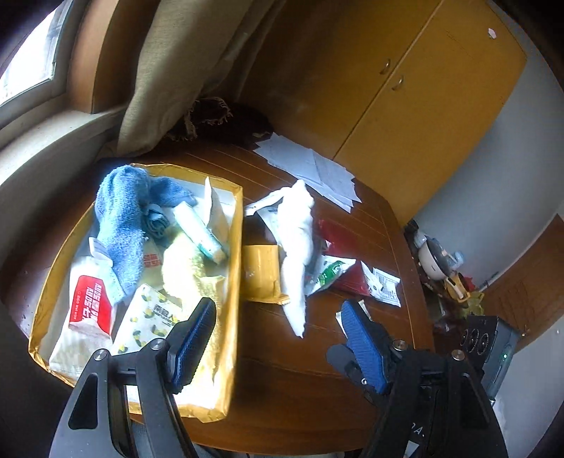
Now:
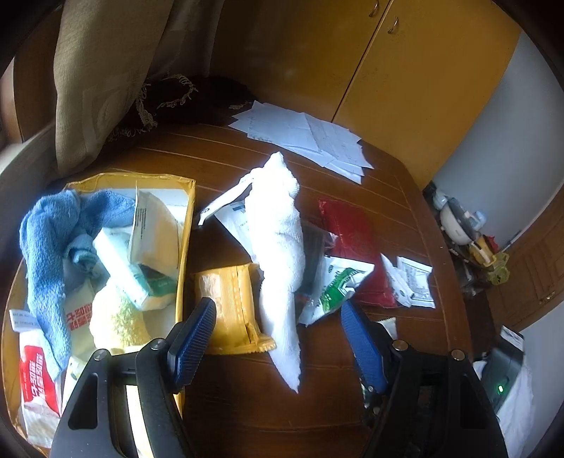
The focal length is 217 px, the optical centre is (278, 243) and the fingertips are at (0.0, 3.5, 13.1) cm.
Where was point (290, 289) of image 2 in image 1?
[304, 263]
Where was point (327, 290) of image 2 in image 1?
[323, 271]
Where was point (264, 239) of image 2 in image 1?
[289, 231]
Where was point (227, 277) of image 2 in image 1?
[264, 250]
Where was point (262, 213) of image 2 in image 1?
[289, 215]
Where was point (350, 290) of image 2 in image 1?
[339, 271]
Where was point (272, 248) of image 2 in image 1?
[295, 237]
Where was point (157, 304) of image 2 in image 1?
[219, 259]
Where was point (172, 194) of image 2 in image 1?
[221, 193]
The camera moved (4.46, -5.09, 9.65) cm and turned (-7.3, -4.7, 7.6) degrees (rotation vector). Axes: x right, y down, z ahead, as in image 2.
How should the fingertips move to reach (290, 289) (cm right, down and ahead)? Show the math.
In image 1: (304, 263)
Lens distortion: small
Without the rotation = (304, 263) rotated by (7.3, 4.7, -7.6) degrees = (323, 231)
Shift in y = 231 - 289 = -58 px
Pixels from centre = 231 - 243 = -12 px
Depth = (focal length · move down - pixels from centre · move ahead) / shift = (217 · (-5.09) - (-12) · 9.65) / (-58) = (-1104.53 - (-115.8)) / (-58) = -988.73 / (-58) = 17.0 cm
Right of the camera = (x - centre x) · depth / focal length = (290 - 278) · 17.0 / 217 = 0.9 cm
Down from the camera = (y - centre y) · depth / focal length = (289 - 243) · 17.0 / 217 = 3.6 cm
Offset = (right, down, depth) - fingertips = (0.9, 3.6, 17.0) - (0.0, 3.5, 13.1) = (0.9, 0.1, 3.9) cm
Between the fingers? no
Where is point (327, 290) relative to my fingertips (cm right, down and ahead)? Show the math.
In image 1: (323, 271)
Lens distortion: small
Without the rotation = (323, 271) rotated by (7.3, 4.7, -7.6) degrees = (343, 236)
Shift in y = 236 - 290 = -54 px
Pixels from centre = 236 - 243 = -7 px
Depth = (focal length · move down - pixels from centre · move ahead) / shift = (217 · (-5.09) - (-7) · 9.65) / (-54) = (-1104.53 - (-67.55)) / (-54) = -1036.98 / (-54) = 19.2 cm
Right of the camera ≈ 4.4 cm
Down from the camera ≈ 4.3 cm
Offset = (right, down, depth) - fingertips = (4.4, 4.3, 19.2) - (0.0, 3.5, 13.1) = (4.4, 0.8, 6.1) cm
Between the fingers? no
